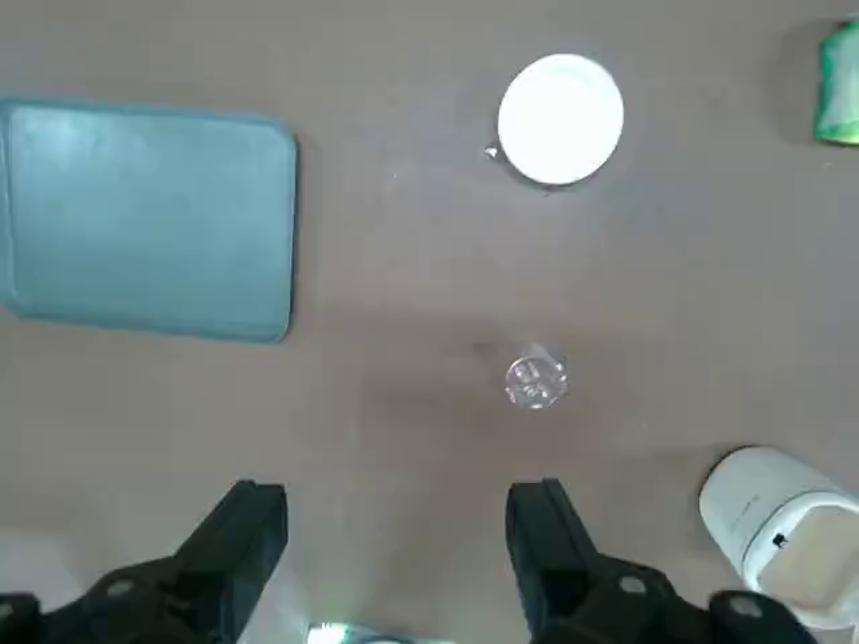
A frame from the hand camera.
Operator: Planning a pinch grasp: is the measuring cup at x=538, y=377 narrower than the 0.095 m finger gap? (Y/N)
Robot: Y
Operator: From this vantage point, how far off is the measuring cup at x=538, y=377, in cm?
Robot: 60.5 cm
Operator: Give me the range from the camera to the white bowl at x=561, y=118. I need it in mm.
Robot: 534 mm
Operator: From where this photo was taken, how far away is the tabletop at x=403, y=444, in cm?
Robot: 63.0 cm
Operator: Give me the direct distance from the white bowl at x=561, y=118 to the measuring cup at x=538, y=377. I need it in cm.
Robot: 28.4 cm
